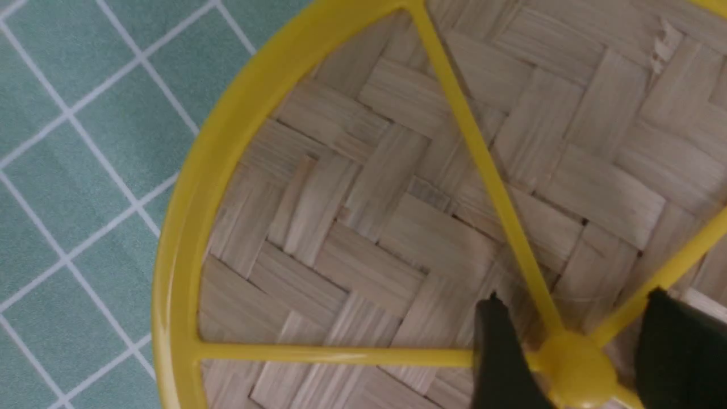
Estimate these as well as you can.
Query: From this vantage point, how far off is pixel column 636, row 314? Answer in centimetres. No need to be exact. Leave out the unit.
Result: 13
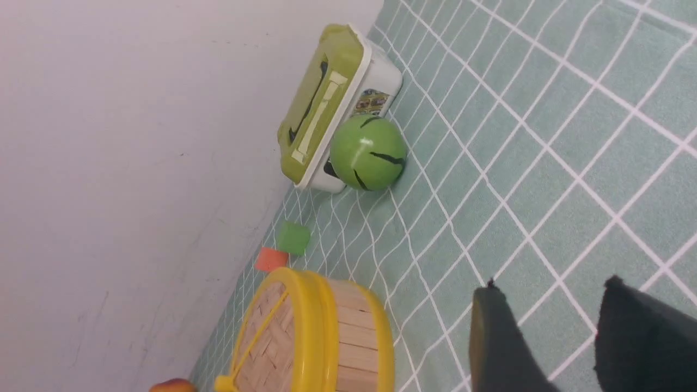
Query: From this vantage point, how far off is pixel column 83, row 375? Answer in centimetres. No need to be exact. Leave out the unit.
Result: 101
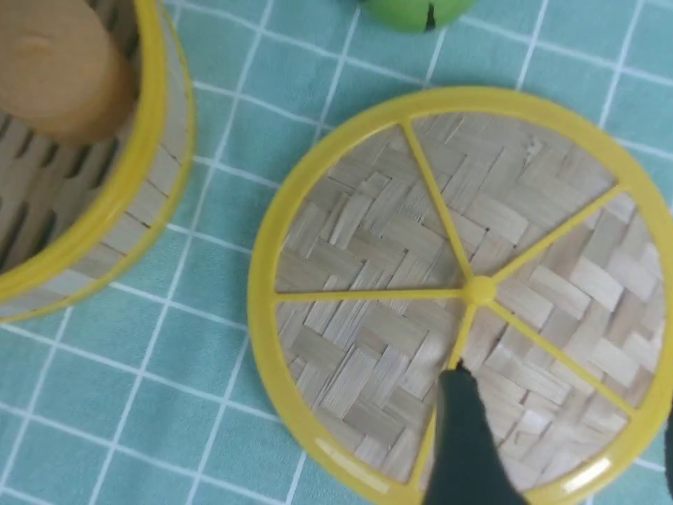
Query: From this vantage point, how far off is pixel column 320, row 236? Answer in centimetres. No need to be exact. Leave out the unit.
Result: 32
